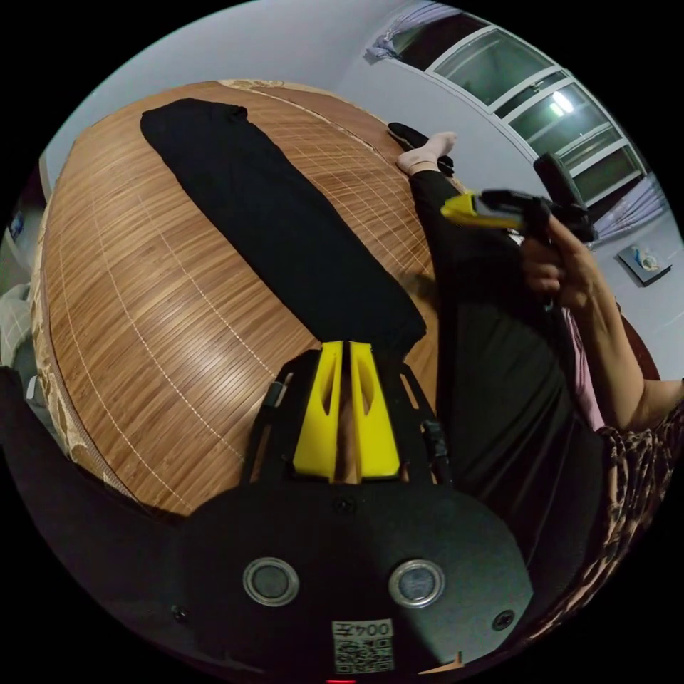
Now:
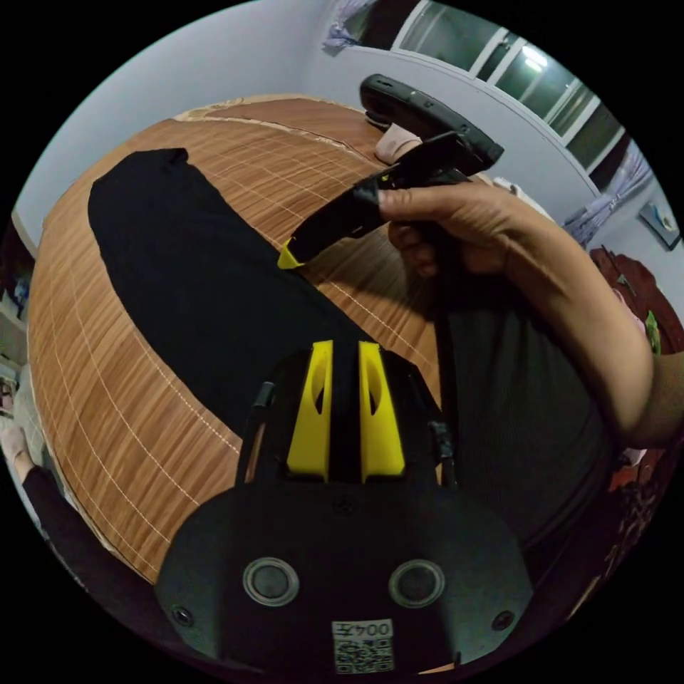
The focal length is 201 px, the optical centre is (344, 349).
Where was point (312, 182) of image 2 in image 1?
[351, 166]
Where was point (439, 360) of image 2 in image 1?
[430, 296]
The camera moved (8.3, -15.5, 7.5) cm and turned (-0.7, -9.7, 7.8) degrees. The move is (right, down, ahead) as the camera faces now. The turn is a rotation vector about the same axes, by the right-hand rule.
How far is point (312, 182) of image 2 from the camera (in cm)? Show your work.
Same point in image 1: (351, 166)
Lens distortion: too large to triangulate
Depth by eye ≈ 31.9 cm
